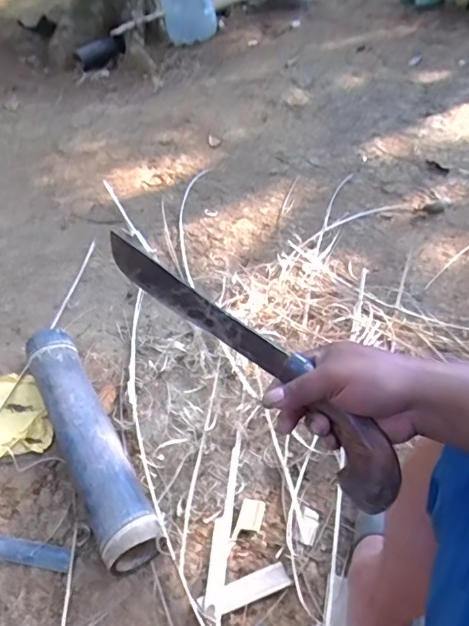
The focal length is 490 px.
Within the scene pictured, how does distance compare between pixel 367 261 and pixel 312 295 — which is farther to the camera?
pixel 367 261

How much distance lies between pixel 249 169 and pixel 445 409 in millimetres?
1355

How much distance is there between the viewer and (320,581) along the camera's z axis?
0.732 m

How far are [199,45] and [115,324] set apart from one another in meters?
2.096

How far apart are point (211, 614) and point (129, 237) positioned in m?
0.918

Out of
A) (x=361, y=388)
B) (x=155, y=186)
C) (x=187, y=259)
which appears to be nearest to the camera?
(x=361, y=388)

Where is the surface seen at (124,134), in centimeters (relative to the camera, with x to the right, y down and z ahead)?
(-41.0, -66.6, 182.4)

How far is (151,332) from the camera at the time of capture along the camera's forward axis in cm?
108.1

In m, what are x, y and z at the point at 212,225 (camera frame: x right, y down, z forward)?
(-0.064, -0.248, 1.385)

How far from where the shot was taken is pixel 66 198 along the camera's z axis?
149.0 cm

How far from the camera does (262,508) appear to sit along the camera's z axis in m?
0.810

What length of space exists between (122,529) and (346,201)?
1.133 meters

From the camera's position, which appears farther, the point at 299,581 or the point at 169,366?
the point at 169,366

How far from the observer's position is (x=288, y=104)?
2004mm

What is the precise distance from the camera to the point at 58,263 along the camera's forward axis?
125.9cm

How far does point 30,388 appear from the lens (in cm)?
98.3

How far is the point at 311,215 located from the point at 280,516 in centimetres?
88.6

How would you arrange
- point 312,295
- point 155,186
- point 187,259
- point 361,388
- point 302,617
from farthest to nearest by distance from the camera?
point 155,186 > point 187,259 > point 312,295 > point 302,617 > point 361,388

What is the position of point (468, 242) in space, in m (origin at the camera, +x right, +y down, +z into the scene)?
(0.653, -0.196, 1.365)

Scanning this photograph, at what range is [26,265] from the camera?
126.9 cm

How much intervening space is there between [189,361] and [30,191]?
0.899m

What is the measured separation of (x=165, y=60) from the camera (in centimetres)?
239.7

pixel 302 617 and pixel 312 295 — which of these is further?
pixel 312 295
